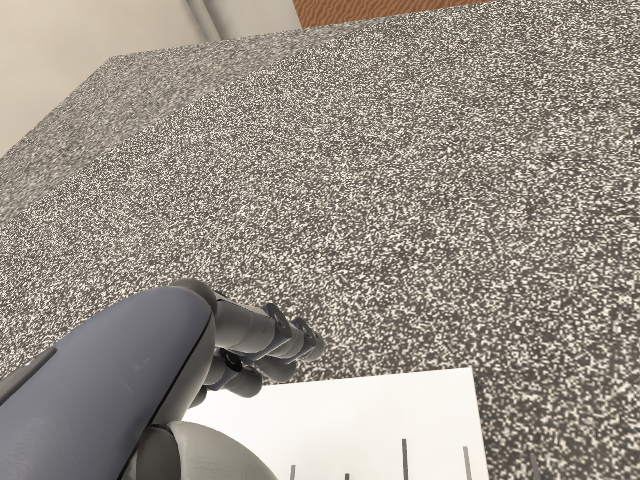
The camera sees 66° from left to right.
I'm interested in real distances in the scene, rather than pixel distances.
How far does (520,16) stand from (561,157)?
0.21 m

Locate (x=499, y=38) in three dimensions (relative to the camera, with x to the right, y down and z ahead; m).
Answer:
(0.166, -0.186, 0.457)

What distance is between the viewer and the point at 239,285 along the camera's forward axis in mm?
348

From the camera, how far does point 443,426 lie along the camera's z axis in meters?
0.24

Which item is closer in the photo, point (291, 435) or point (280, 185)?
point (291, 435)

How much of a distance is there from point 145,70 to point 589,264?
0.62m

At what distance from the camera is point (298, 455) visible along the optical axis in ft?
0.82

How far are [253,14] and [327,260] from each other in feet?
4.40

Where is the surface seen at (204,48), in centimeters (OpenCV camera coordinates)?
(-15.7, -26.1, 67.3)

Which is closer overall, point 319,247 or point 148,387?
point 148,387

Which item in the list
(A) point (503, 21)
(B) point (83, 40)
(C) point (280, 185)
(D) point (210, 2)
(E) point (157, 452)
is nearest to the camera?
(E) point (157, 452)

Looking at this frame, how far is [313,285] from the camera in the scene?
32.6 centimetres

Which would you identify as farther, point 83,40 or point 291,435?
point 83,40

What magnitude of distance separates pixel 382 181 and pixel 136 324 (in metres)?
0.29

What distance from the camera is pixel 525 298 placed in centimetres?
27.2

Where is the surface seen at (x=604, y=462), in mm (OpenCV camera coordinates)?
(120, 94, 209)

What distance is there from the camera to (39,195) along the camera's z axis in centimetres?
53.6

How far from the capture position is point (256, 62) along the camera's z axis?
59.0 centimetres

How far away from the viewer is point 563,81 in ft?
1.27

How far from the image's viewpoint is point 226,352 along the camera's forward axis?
0.21 metres

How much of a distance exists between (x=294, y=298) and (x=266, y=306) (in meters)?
0.15

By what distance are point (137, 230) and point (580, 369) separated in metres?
0.35

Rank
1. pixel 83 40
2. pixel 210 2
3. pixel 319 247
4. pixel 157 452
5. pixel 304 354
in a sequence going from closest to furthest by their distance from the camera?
pixel 157 452 < pixel 304 354 < pixel 319 247 < pixel 83 40 < pixel 210 2
